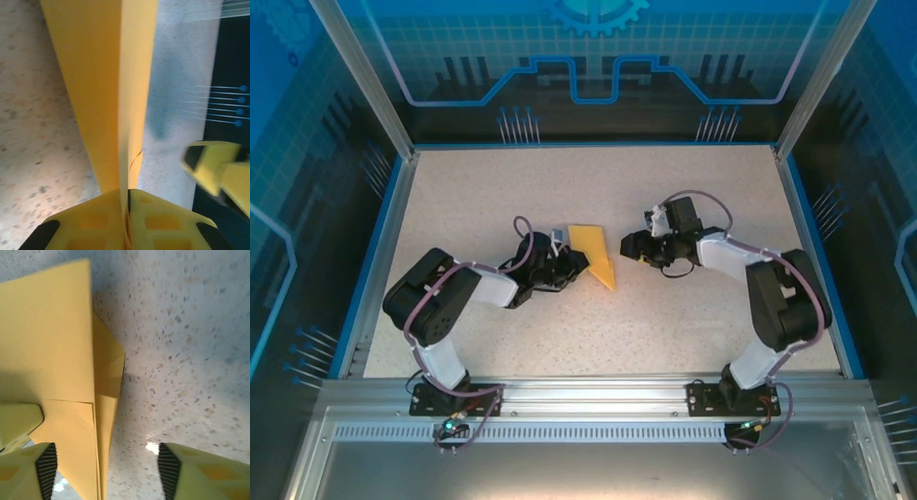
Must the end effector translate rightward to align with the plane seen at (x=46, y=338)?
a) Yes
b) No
b
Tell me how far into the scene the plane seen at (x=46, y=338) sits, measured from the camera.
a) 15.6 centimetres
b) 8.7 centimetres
a
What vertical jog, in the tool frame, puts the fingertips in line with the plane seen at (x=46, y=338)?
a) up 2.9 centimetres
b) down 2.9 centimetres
a
